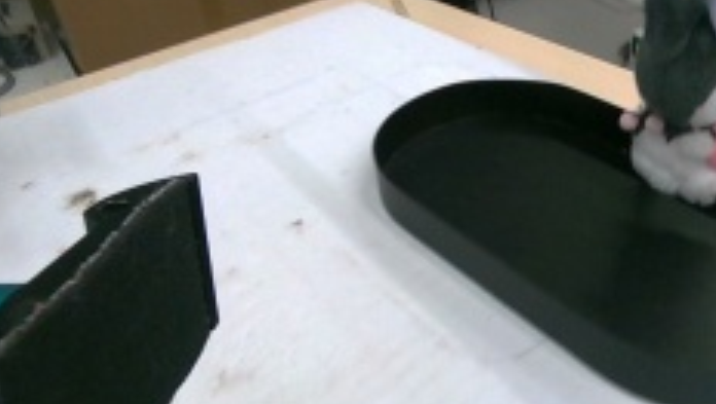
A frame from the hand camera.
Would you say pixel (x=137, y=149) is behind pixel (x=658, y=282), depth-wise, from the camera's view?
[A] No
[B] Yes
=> B
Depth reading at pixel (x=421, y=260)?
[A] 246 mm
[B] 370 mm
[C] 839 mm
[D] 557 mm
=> B
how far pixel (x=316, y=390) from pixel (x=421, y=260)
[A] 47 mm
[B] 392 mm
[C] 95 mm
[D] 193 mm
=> C
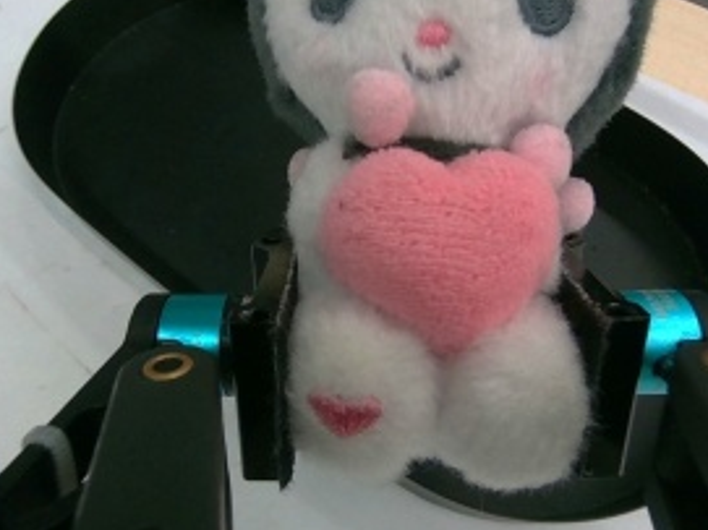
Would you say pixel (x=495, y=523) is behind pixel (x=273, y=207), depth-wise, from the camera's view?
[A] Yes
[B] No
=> B
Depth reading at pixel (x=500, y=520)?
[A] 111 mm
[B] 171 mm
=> B
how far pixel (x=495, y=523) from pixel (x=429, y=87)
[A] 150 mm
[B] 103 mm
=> A
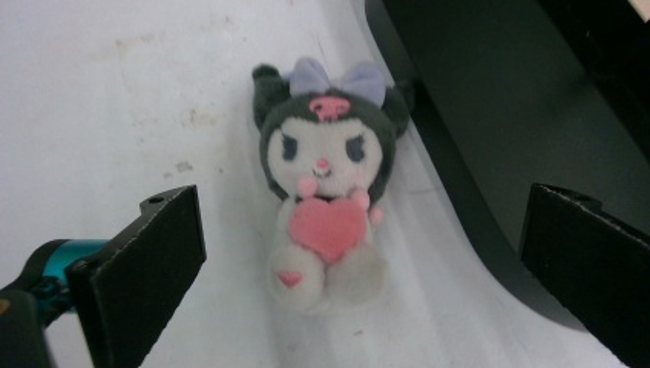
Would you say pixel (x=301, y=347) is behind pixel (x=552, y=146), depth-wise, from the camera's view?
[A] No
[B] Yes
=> A
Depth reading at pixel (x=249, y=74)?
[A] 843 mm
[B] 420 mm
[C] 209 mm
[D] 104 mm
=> C
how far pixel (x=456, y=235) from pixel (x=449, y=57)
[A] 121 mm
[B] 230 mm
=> A
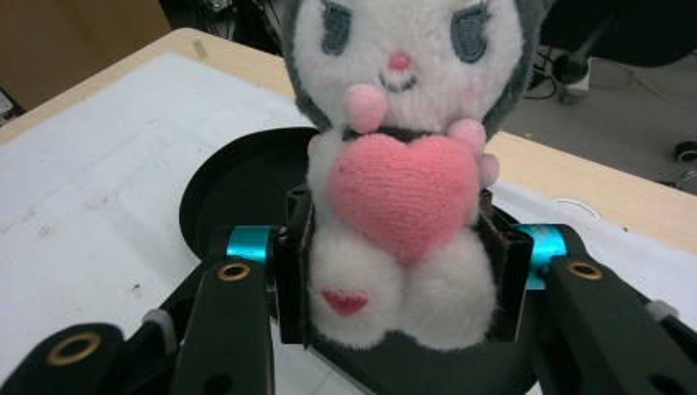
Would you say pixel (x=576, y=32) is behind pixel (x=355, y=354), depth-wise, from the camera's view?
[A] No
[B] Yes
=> A
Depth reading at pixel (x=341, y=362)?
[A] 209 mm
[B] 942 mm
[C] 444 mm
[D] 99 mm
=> A
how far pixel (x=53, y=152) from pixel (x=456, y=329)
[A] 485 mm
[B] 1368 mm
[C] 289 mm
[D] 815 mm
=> A
